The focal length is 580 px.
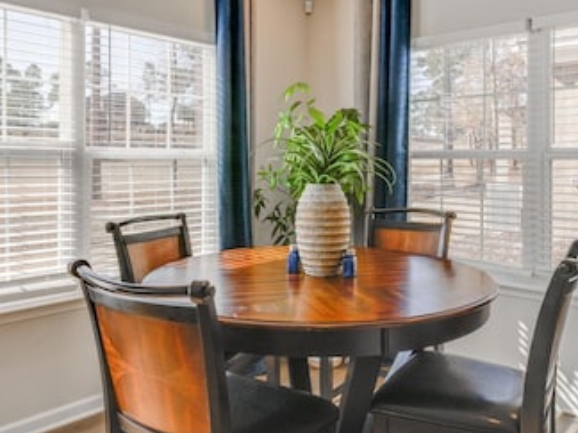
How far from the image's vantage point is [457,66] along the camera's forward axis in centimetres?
337

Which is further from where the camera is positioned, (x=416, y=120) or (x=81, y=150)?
(x=416, y=120)

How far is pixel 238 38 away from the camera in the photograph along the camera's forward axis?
347 centimetres

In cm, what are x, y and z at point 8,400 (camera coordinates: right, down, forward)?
(-128, 83, 278)

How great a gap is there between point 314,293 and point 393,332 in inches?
14.5

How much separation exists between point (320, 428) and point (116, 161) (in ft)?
6.70

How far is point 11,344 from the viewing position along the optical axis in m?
2.79

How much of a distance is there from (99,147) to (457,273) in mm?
1959

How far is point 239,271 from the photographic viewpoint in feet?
7.26

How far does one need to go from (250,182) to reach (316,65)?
1054 mm

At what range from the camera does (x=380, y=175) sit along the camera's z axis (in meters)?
3.46

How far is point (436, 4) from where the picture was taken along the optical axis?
3394 mm

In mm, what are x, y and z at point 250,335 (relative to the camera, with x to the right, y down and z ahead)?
(-101, 321, 1608)

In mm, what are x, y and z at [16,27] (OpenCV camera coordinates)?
(-1270, -890, 2715)

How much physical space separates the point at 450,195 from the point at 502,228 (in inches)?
14.5

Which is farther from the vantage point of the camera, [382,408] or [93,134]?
[93,134]

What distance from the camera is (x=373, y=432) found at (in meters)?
1.77

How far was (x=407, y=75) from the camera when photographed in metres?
3.46

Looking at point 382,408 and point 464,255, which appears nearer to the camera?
point 382,408

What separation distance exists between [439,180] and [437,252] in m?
0.95

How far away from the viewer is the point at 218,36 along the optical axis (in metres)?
3.42

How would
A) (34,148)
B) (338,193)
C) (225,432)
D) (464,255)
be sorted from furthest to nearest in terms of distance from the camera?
1. (464,255)
2. (34,148)
3. (338,193)
4. (225,432)

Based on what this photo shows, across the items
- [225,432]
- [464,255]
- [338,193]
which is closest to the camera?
[225,432]
